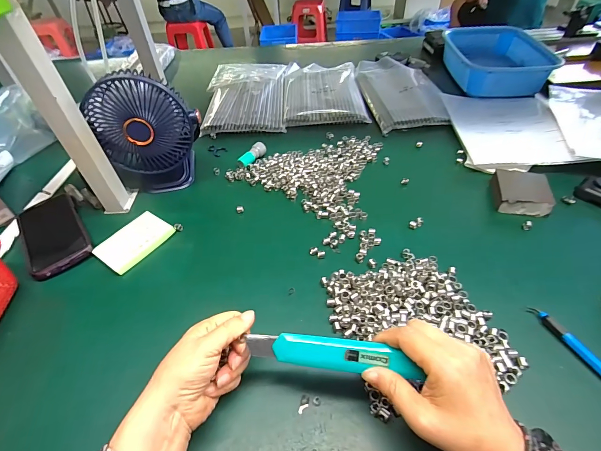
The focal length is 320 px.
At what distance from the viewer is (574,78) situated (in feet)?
2.92

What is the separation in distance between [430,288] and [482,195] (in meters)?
0.24

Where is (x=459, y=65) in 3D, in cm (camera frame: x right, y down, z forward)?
(38.5, -38.9, 77.7)

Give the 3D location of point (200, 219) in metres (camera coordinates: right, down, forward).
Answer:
(-0.156, -0.009, 0.498)

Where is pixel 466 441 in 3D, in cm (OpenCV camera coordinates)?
(11.1, 14.5, 21.4)

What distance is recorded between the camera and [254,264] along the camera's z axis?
43.0 cm

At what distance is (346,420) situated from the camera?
0.30m

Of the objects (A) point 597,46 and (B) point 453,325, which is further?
(A) point 597,46

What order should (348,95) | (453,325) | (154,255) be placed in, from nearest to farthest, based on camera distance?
1. (453,325)
2. (154,255)
3. (348,95)

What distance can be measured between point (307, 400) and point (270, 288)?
13.7cm

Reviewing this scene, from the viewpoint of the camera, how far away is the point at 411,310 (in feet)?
1.20

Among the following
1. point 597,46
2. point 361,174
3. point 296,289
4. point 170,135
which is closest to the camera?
point 296,289

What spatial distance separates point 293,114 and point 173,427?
2.015 feet

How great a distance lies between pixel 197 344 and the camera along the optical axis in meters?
0.27

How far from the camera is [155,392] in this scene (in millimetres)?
249

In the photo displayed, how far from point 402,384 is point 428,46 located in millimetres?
1044

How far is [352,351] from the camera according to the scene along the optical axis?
0.27 meters

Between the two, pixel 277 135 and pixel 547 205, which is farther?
pixel 277 135

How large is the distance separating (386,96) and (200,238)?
1.779 feet

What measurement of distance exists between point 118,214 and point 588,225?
0.71 metres

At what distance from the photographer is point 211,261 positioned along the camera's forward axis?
43.9 centimetres

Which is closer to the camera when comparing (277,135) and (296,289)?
(296,289)

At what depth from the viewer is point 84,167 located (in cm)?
45.5
